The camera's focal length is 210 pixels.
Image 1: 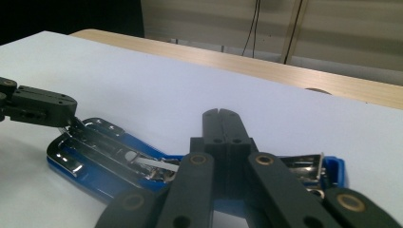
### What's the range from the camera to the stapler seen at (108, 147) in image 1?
158 mm

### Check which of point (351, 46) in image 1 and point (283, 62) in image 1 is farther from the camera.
point (283, 62) in image 1

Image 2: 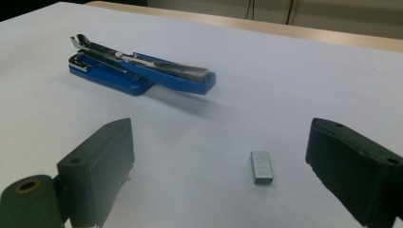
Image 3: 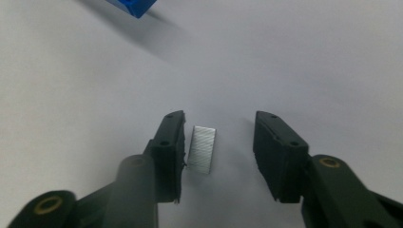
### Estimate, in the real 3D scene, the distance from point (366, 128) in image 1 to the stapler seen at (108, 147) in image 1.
241 mm

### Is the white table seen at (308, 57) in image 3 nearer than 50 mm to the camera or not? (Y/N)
N

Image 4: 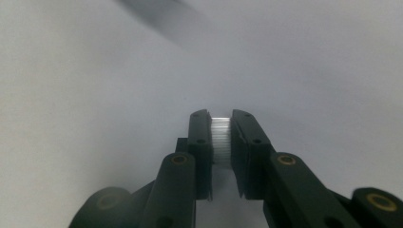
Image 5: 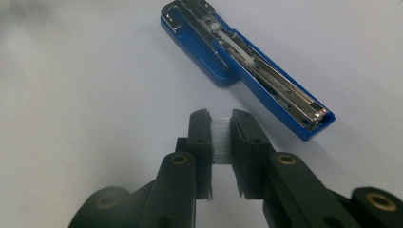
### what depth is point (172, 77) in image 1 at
286 mm

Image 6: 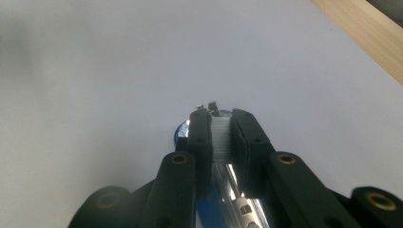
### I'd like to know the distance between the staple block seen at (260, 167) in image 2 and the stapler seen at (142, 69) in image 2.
154 mm

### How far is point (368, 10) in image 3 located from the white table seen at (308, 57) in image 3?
48 mm

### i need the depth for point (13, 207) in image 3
122 mm

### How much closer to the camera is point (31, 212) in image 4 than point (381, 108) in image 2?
88 mm

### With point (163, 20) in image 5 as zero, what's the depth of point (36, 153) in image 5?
-53 mm

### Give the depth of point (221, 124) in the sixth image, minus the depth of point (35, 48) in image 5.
-166 mm

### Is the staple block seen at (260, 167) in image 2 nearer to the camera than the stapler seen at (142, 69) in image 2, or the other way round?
the staple block

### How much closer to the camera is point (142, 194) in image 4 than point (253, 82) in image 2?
183 mm

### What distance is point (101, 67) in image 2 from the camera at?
260 mm

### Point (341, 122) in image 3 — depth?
113 mm

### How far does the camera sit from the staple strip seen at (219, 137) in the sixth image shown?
92 mm

